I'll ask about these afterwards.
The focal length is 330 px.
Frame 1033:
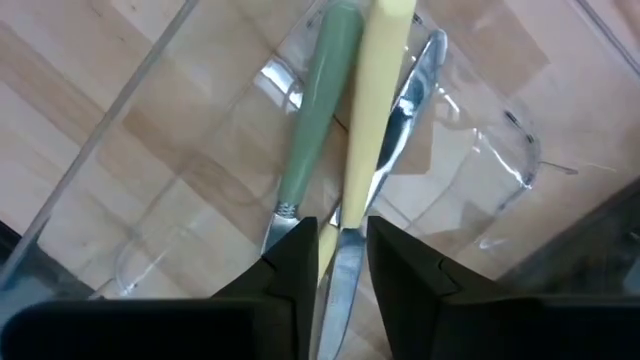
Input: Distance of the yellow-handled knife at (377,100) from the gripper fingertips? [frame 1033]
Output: about 2.1 inches
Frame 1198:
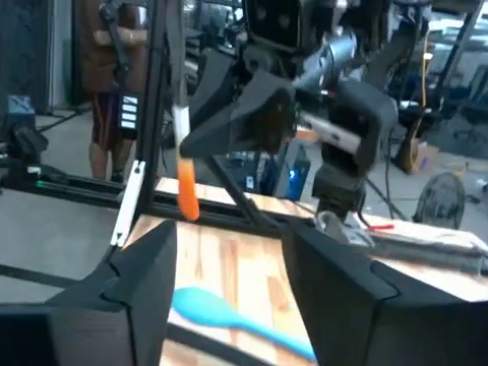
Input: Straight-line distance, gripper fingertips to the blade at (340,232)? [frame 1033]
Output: about 1.9 inches
